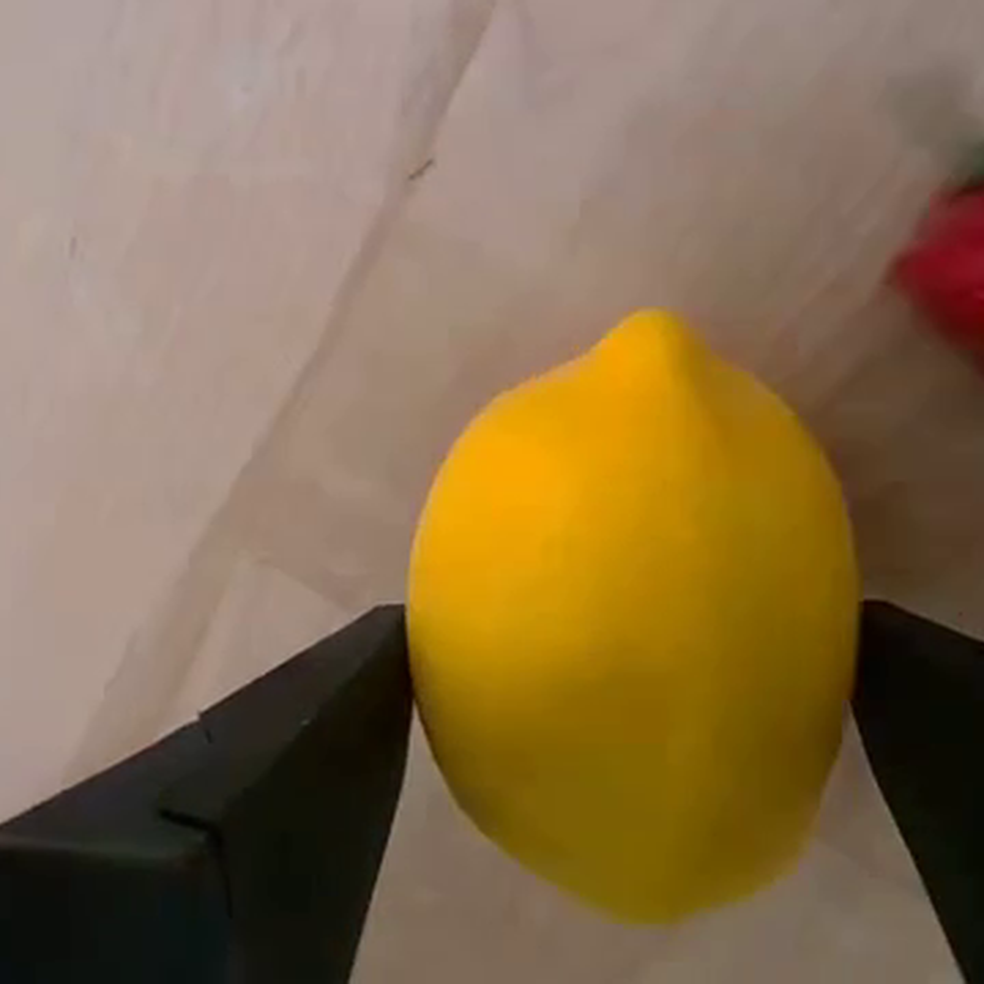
How wide does the yellow lemon measure in m? 0.048 metres
In this picture, how far from the camera is the yellow lemon in m? 0.084 metres
